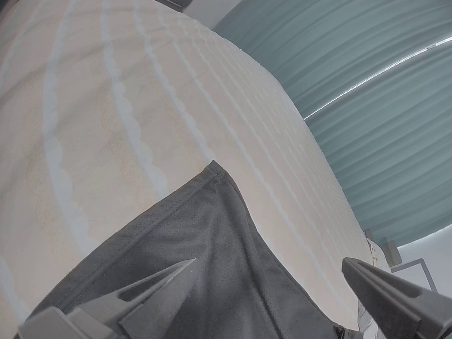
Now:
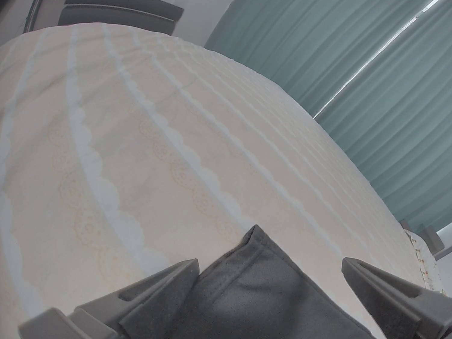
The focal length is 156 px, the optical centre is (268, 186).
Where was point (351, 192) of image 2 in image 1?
[319, 191]
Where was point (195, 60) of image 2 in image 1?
[208, 48]
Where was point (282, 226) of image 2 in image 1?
[254, 200]
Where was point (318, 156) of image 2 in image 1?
[296, 156]
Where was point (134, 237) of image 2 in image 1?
[162, 184]
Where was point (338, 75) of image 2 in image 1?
[337, 84]
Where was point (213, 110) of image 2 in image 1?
[218, 102]
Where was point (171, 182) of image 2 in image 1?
[186, 153]
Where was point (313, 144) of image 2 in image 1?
[295, 144]
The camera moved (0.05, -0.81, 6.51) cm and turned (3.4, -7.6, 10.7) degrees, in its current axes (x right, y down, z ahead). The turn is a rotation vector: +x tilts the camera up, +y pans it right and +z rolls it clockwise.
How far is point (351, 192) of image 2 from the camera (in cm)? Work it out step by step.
Same point in image 1: (319, 191)
Lens distortion: too large to triangulate
Depth ≈ 43.1 cm
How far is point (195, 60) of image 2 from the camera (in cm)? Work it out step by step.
Same point in image 1: (208, 48)
Lens distortion: too large to triangulate
Depth ≈ 30.9 cm
